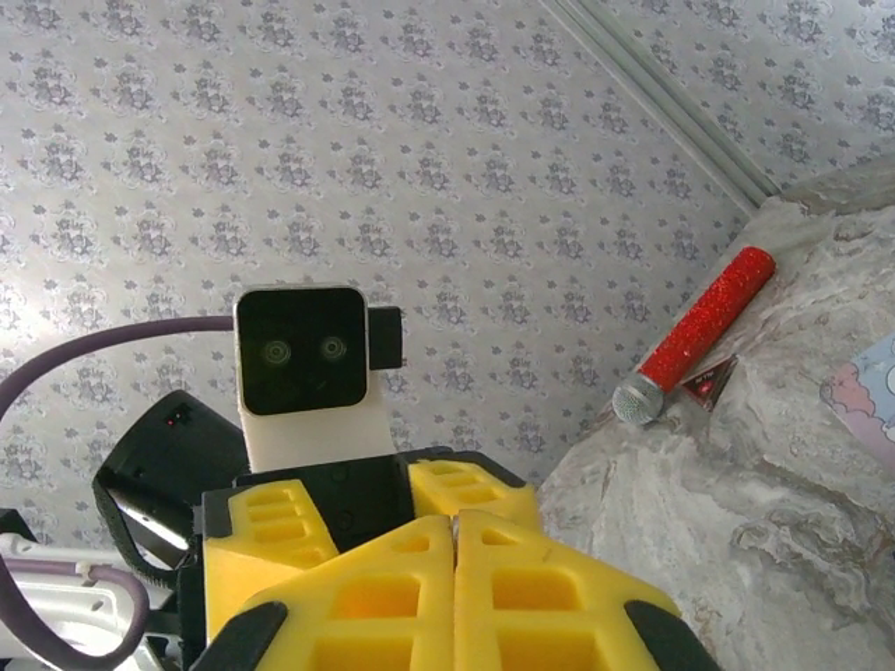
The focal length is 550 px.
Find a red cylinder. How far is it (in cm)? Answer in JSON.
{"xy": [725, 299], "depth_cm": 57.2}
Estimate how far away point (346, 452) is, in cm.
18.4
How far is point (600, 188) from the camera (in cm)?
74.7
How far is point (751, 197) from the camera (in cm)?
76.7
